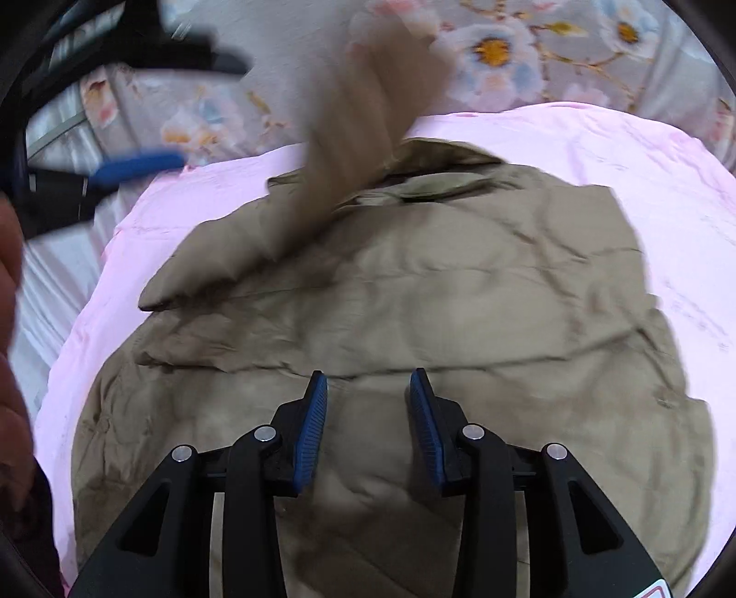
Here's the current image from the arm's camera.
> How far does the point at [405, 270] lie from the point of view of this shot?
About 180 mm
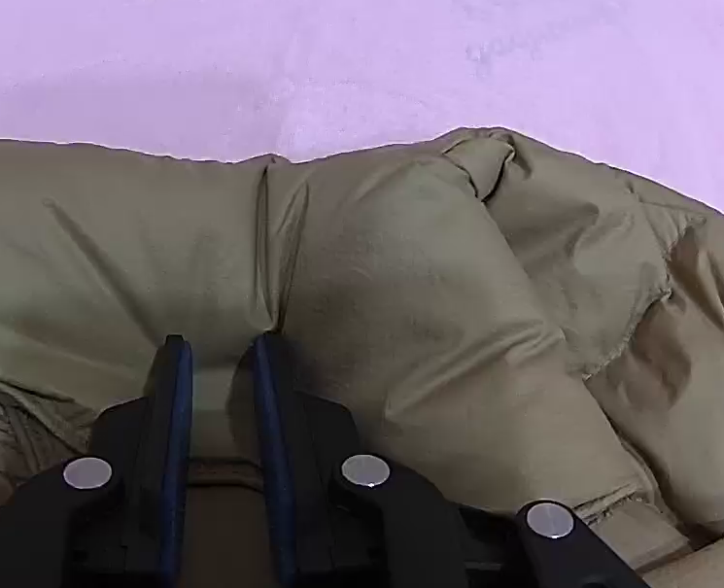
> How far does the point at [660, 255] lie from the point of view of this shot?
About 128 mm
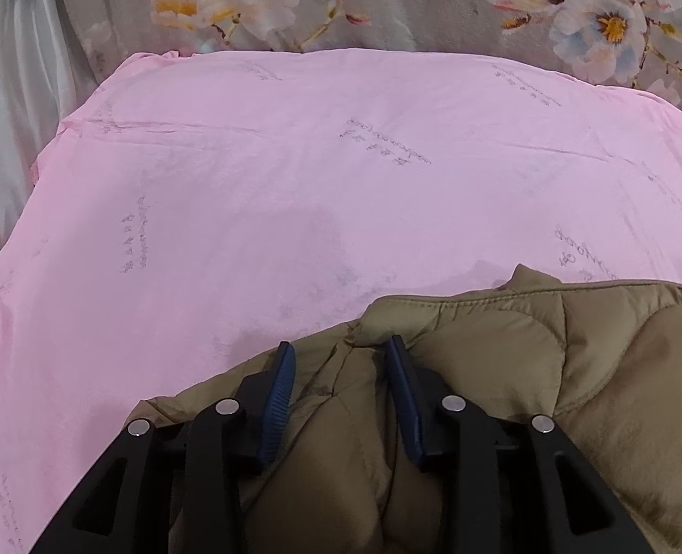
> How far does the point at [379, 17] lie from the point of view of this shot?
About 335 mm
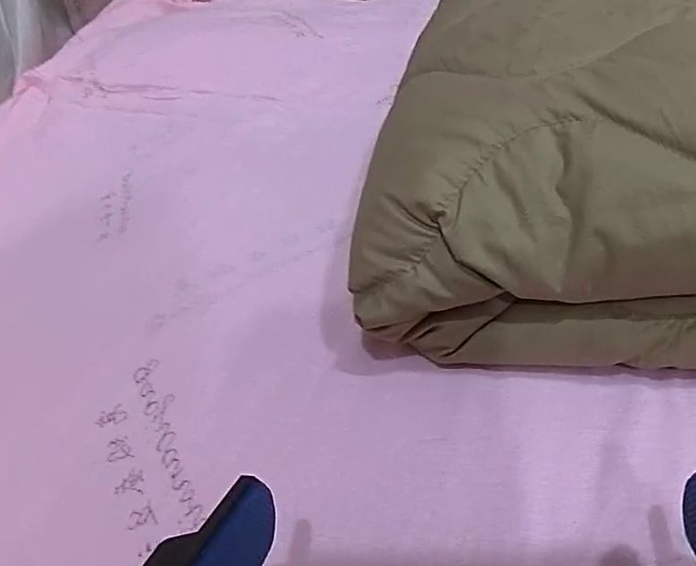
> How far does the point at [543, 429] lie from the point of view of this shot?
About 153 mm
